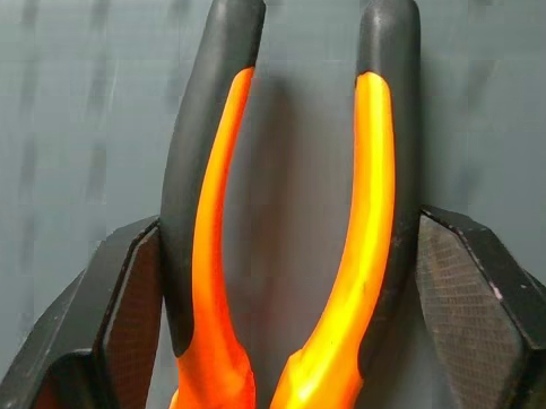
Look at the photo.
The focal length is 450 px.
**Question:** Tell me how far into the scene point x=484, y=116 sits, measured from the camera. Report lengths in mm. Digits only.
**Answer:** 105

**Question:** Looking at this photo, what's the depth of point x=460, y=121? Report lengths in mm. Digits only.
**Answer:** 106

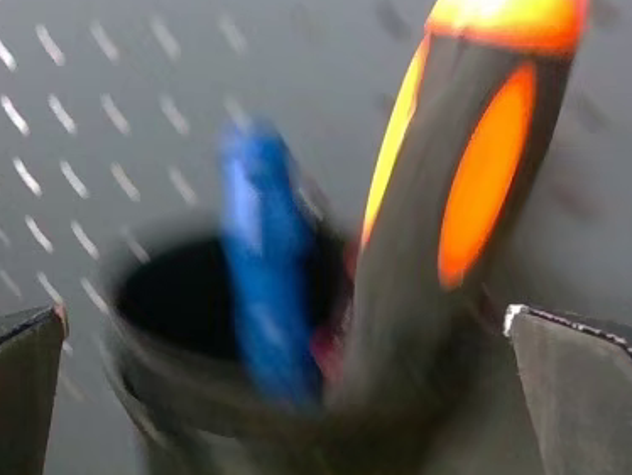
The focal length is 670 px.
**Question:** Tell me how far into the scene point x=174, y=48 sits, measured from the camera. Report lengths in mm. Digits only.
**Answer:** 219

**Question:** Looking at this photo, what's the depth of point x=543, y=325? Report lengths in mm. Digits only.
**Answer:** 102

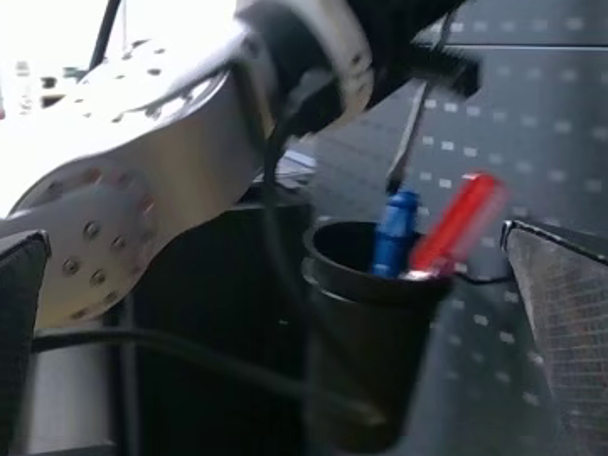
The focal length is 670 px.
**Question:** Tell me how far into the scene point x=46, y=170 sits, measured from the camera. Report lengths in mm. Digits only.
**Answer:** 177

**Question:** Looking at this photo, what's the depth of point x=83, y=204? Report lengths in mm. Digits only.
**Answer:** 187

